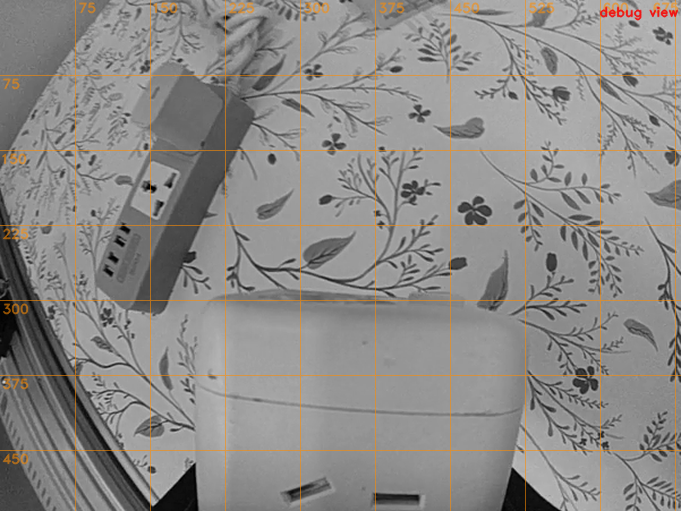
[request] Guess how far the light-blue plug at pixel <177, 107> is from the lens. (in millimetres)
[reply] 193 mm
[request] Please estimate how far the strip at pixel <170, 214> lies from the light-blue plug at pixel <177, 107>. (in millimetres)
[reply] 66 mm
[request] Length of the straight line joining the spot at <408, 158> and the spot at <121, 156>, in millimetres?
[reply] 247 mm
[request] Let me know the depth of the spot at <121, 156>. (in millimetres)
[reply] 296 mm
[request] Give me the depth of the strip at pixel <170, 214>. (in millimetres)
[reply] 221 mm
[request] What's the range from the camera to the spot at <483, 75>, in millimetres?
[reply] 207 mm
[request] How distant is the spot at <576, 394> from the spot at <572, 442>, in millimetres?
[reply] 25 mm
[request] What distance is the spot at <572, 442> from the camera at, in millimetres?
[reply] 153 mm
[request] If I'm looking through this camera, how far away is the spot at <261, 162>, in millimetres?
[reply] 243 mm
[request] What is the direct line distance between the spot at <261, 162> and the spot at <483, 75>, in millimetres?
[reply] 151 mm
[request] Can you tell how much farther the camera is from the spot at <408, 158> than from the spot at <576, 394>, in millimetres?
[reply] 53 mm
